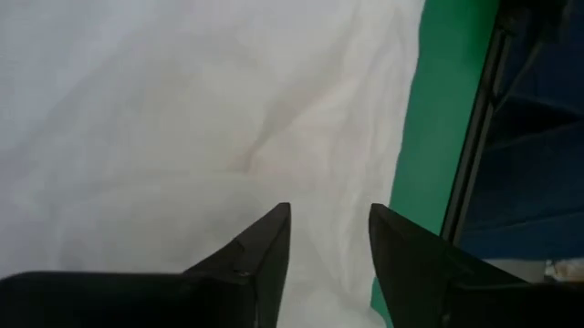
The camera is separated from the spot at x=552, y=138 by 41cm.
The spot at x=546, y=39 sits 21cm from the camera.
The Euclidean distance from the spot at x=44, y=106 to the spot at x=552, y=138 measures 55cm.
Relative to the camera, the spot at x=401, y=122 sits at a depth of 20cm.
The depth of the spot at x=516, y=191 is 38cm.
